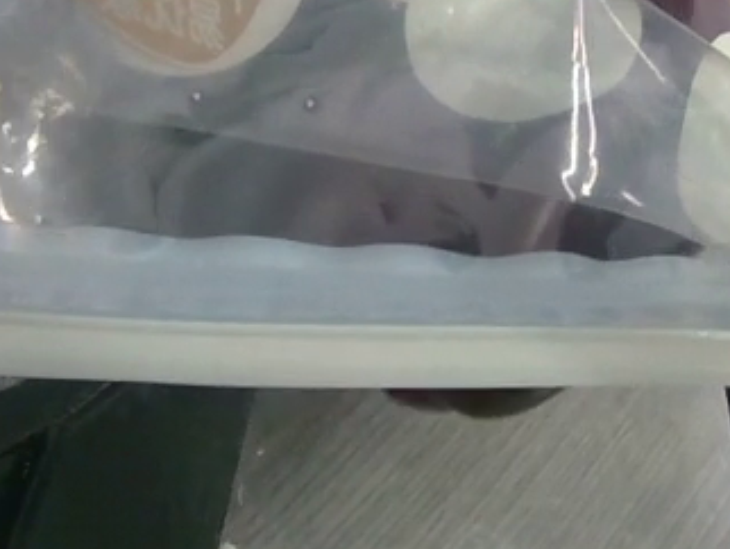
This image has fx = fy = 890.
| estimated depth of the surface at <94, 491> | 3.8 in |
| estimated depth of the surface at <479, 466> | 7.7 in |
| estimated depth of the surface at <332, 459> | 6.9 in |
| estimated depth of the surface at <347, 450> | 7.0 in |
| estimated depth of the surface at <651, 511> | 8.9 in |
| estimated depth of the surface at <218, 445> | 5.3 in |
